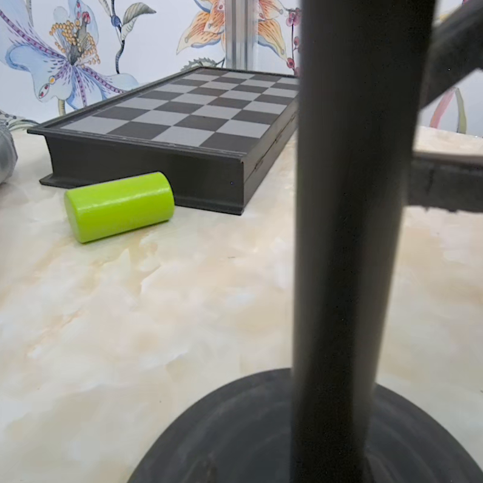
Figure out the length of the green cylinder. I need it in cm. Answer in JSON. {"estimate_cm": 6}
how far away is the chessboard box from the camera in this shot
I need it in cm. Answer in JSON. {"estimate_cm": 28}
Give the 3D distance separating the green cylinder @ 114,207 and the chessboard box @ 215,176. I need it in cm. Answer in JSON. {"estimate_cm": 7}
